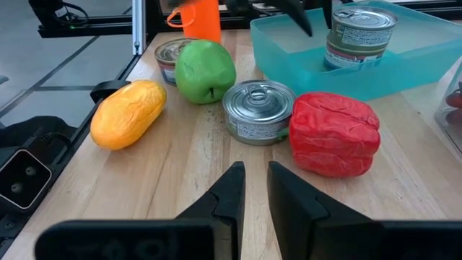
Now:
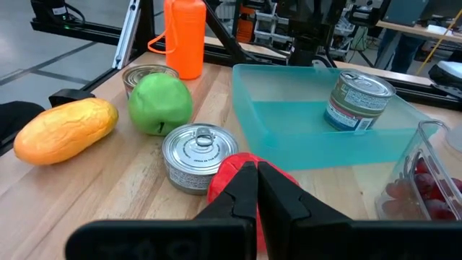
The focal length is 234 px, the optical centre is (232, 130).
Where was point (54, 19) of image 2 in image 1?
[59, 21]
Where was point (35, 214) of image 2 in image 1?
[132, 190]
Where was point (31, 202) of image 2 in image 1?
[123, 182]
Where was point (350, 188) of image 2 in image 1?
[406, 111]
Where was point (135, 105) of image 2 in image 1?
[183, 76]
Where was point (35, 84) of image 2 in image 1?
[43, 101]
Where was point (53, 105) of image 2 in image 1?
[96, 100]
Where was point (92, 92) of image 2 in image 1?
[127, 79]
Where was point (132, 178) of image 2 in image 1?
[201, 144]
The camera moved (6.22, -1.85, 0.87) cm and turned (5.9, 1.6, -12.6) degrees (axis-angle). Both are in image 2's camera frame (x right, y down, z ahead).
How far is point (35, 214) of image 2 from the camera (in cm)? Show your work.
Match in image 1: (132, 190)
Lens distortion: small
With the camera's turn undone = (132, 190) rotated by (-5.9, -1.6, 12.6) degrees = (107, 192)
Shift in x = 107 - 35 = 72 px
Pixels from centre = 107 - 232 = -125 px
Depth = (focal length · move right - pixels from centre · move ahead) / shift = (234 · 6.22 - (-125) · 0.87) / 72 = (1455.48 - (-108.75)) / 72 = 1564.23 / 72 = 21.7 cm
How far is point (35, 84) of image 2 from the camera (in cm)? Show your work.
Match in image 1: (43, 101)
Lens distortion: small
With the camera's turn undone = (43, 101) rotated by (-5.9, -1.6, 12.6) degrees = (44, 83)
Shift in x = 44 - 35 = 9 px, too small to triangulate
Depth by eye ≈ 181.1 cm
